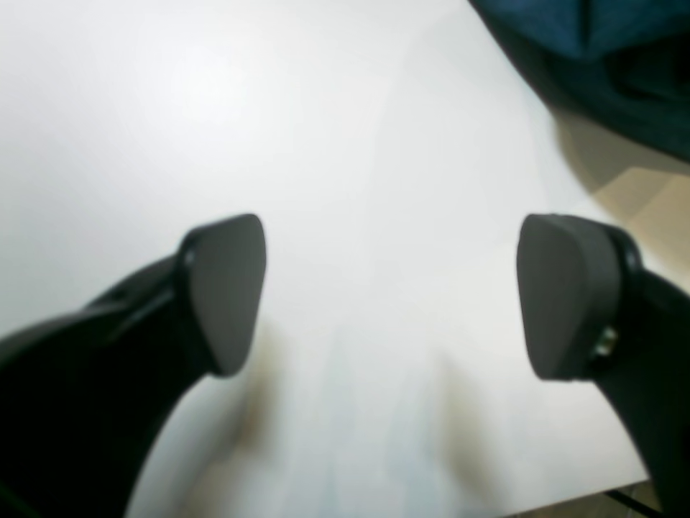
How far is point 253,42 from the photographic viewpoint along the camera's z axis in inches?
6.80

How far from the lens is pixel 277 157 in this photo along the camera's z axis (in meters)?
0.17

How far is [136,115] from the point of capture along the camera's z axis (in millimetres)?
160

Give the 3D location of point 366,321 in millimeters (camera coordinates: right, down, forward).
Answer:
(10, 28, 172)

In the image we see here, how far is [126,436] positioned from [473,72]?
8.11 inches

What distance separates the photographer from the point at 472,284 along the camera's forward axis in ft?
0.60

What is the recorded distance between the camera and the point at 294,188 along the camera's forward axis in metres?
0.17

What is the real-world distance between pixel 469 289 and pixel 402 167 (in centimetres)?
6.7

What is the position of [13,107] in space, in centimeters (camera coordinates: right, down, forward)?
(-11.5, -5.3, 15.2)

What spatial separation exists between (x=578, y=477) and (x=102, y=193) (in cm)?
25.2

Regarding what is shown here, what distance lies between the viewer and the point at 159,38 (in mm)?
164

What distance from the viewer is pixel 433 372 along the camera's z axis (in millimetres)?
176

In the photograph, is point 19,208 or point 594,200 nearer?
point 19,208

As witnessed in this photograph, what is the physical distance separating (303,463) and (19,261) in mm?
126

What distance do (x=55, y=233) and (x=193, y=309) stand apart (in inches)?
4.25

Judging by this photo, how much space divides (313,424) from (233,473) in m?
0.03

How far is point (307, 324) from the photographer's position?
6.56 inches

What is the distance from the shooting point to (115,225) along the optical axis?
15.5cm

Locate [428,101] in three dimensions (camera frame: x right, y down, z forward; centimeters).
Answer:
(4.2, -7.8, 18.9)
